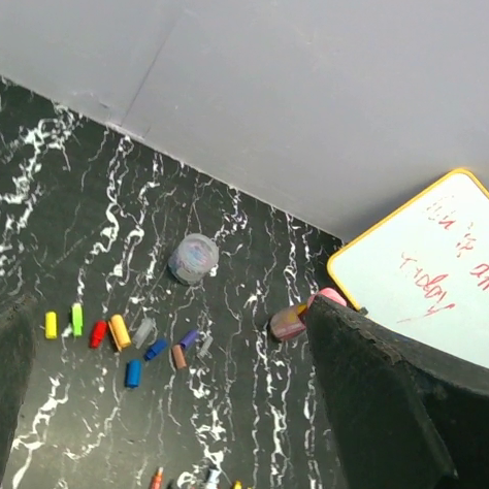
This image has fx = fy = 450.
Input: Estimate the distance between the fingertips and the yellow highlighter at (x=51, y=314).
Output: 17.2 in
